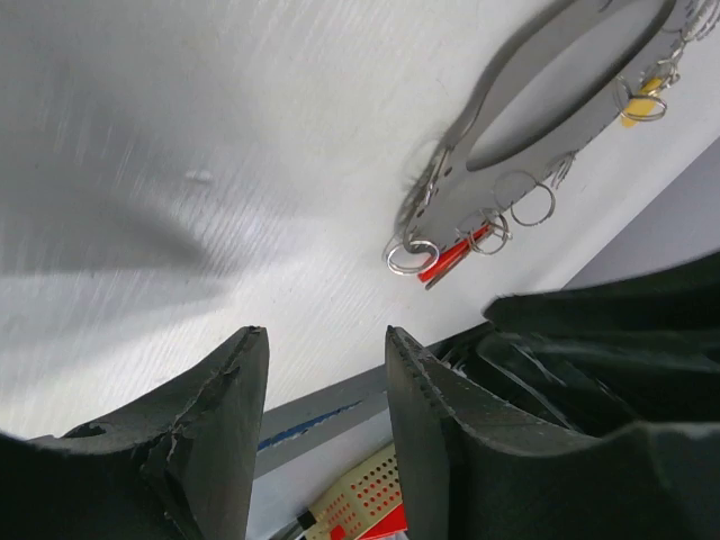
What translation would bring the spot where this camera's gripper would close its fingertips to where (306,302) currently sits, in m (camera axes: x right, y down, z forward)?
(-0.010, -0.007, 0.039)

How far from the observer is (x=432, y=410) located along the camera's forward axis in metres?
0.084

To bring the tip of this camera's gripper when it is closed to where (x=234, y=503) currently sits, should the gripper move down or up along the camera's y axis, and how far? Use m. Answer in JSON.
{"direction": "down", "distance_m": 0.030}

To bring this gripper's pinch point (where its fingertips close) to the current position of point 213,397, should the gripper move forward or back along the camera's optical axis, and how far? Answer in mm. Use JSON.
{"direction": "back", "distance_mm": 62}

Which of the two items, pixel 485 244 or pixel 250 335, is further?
pixel 485 244

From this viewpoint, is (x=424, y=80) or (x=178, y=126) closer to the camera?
(x=178, y=126)

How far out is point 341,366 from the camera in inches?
11.08

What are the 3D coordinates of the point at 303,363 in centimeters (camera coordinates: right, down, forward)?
(-2.8, 4.6, 23.6)

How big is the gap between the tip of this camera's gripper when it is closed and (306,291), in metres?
0.037

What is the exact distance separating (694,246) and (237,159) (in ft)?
2.483

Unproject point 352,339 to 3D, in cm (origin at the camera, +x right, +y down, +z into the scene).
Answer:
(-0.4, 3.7, 26.1)

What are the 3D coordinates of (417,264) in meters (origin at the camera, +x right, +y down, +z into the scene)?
(0.028, -0.002, 0.244)

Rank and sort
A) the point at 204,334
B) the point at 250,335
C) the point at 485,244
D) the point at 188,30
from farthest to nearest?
the point at 485,244, the point at 204,334, the point at 250,335, the point at 188,30

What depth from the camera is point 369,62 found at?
0.393ft

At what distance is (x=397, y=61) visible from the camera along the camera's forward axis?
127 millimetres

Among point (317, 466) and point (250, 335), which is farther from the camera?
point (317, 466)

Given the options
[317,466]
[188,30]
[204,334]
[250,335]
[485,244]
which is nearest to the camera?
[188,30]

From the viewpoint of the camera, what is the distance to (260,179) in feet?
0.394

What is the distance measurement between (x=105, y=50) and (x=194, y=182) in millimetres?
35

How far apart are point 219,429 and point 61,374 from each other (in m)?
0.056

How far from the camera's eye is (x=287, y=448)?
352 mm

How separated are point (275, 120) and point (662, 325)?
0.502 ft

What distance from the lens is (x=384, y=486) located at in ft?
2.399

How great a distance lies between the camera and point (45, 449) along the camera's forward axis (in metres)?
0.040

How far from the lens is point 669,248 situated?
2.325ft

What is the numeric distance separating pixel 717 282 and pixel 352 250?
0.429 feet

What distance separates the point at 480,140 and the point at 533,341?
3.25 inches
